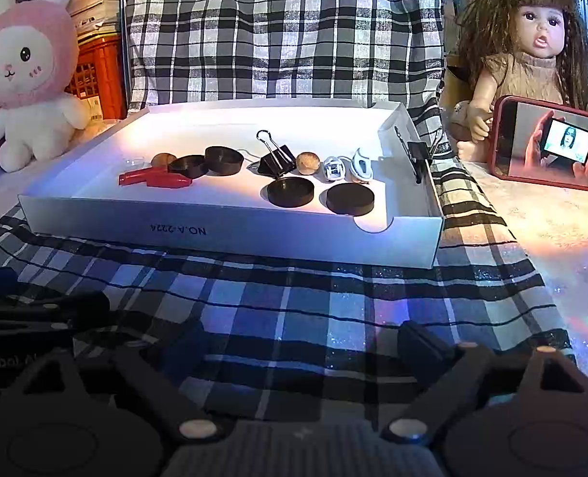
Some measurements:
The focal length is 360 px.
lens-to-spot at pixel (x=328, y=297) distance:
180 mm
the binder clip at pixel (x=276, y=159) observed depth:
286 mm
distance between the spot at pixel (x=143, y=271) and the brown ball at pixel (x=163, y=160):
142 mm
how much farther the doll at pixel (x=526, y=38) is than the spot at pixel (x=311, y=310):
98 mm
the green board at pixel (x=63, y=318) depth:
Green board not visible
